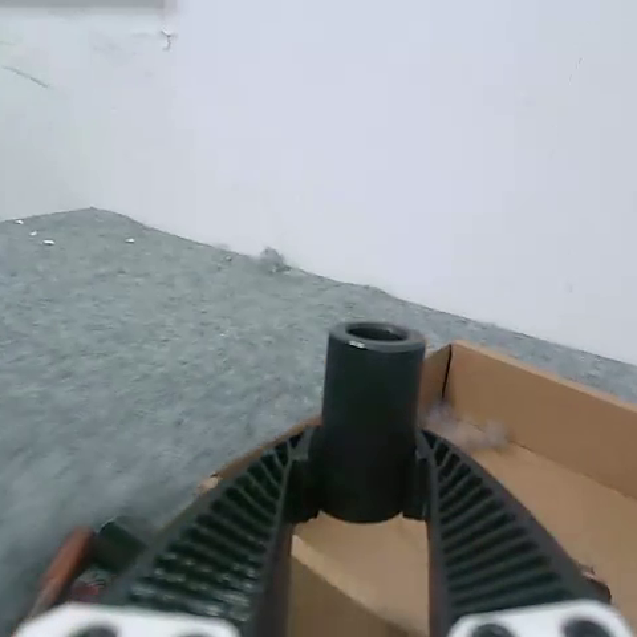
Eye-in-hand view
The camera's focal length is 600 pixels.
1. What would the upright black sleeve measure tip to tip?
1.5 inches
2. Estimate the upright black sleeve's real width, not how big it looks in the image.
0.7 inches
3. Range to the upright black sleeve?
4.2 inches
